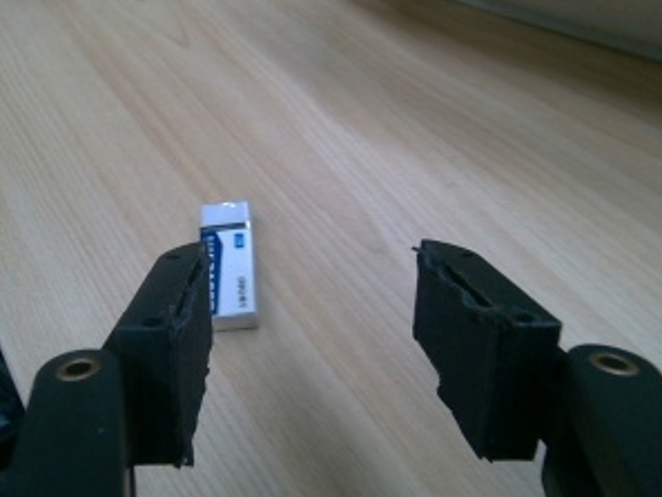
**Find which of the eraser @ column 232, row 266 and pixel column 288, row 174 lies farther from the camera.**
pixel column 288, row 174

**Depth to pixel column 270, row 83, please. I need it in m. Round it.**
0.21 m

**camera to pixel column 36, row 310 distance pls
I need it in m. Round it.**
0.15 m

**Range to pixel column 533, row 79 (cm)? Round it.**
21 cm

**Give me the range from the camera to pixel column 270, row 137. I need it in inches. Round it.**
8 in

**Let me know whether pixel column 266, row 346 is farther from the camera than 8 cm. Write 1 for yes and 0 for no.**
1

